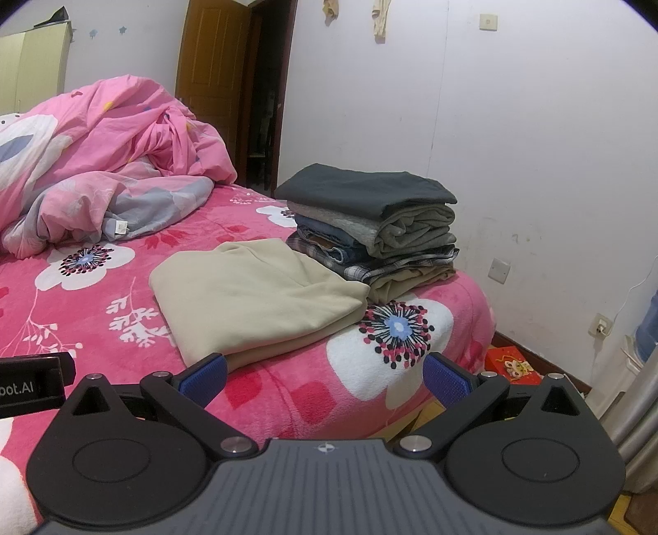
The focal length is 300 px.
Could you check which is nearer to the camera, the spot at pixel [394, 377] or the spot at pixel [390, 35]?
the spot at pixel [394, 377]
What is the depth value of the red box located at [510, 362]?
101.0 cm
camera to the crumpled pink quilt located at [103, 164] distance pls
65.1 cm
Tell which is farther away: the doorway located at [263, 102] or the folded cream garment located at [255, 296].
the doorway
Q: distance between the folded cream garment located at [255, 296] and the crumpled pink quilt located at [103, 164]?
71.3 cm
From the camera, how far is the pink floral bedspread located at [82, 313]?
35.4 cm
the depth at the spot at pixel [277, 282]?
41.4 cm
